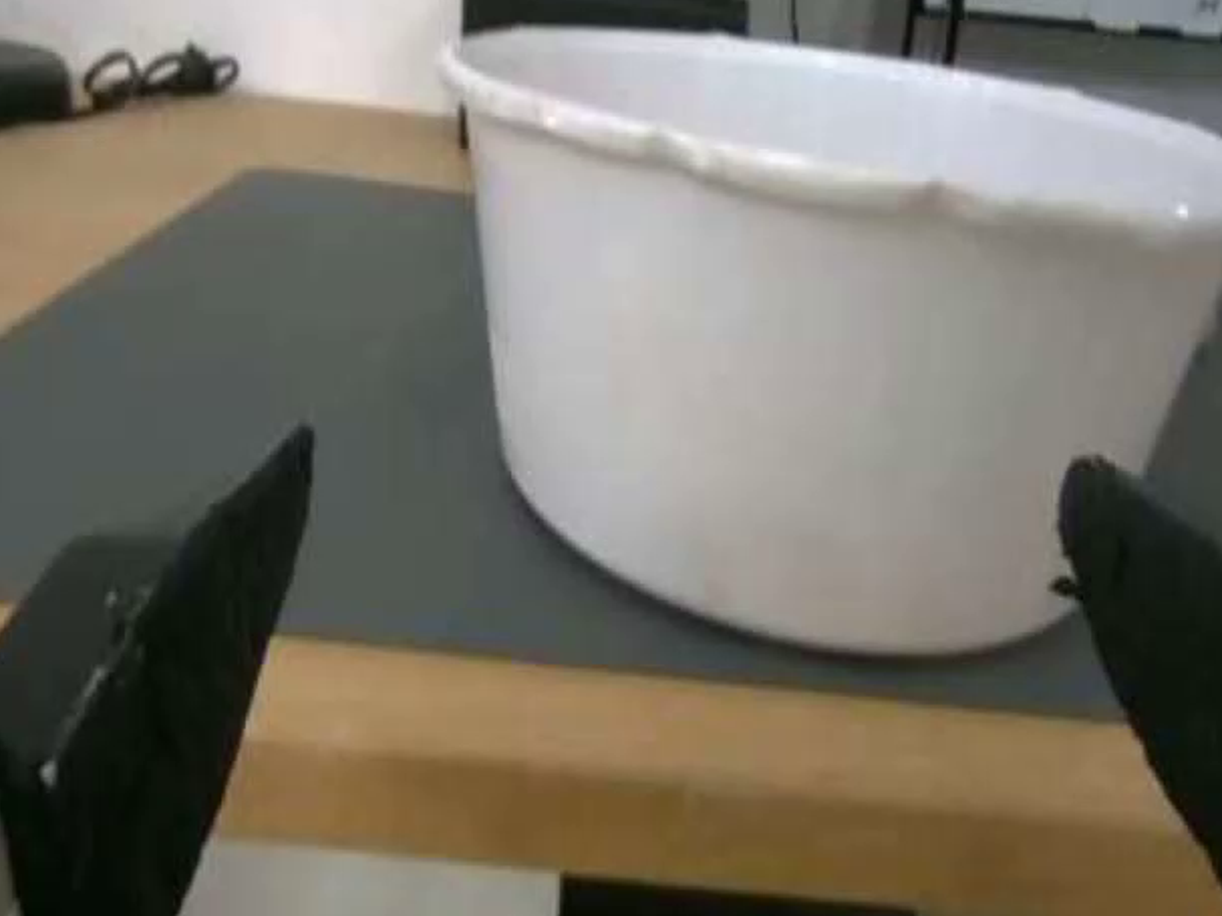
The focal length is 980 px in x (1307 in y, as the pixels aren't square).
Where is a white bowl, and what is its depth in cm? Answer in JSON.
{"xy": [820, 302], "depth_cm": 20.0}
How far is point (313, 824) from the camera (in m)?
0.22
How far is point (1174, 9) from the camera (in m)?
2.69
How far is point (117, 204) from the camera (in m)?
0.51
